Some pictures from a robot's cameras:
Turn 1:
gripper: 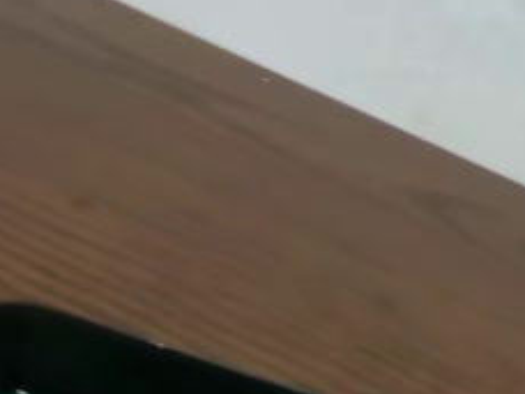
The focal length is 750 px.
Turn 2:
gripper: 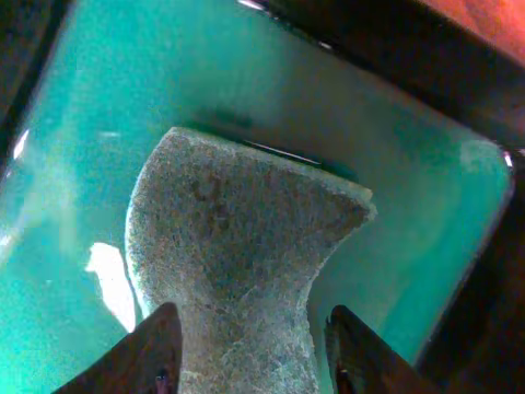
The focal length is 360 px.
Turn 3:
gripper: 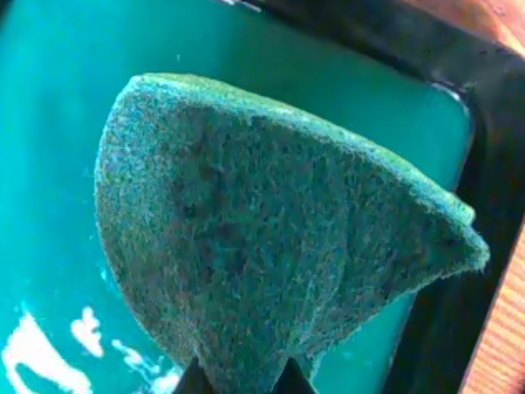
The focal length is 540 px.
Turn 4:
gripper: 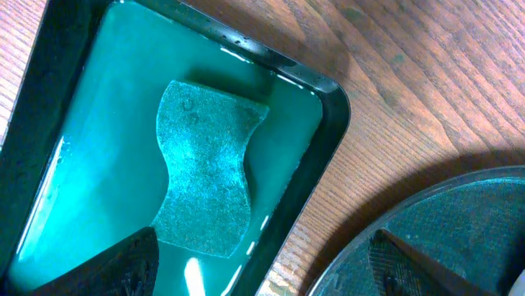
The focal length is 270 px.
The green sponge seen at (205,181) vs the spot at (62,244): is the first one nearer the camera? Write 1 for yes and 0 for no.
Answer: 1
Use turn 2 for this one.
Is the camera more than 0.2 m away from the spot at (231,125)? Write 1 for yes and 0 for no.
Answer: 0
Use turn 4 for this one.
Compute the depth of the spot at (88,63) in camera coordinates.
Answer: 0.187 m
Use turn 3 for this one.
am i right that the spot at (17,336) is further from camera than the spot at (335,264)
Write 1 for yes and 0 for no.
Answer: 1
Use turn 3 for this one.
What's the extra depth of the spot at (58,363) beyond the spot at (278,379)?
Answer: 0.101 m
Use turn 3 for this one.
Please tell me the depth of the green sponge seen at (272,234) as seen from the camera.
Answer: 0.085 m
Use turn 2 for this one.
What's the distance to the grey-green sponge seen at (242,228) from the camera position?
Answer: 0.117 m
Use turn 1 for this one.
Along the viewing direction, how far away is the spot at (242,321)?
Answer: 0.367 m
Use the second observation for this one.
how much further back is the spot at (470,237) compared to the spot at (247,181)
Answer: 0.027 m
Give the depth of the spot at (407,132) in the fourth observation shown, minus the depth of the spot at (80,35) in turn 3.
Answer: 0.032 m
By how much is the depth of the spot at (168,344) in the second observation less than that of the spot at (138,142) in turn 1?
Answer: 0.397 m
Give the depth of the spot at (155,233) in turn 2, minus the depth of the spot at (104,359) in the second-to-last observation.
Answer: -0.068 m
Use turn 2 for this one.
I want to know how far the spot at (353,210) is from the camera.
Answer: 0.118 m
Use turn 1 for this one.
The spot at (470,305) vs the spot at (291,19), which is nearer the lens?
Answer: the spot at (470,305)
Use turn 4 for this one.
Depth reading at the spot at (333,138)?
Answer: 0.179 m
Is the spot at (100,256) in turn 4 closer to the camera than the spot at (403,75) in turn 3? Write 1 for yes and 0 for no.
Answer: 1
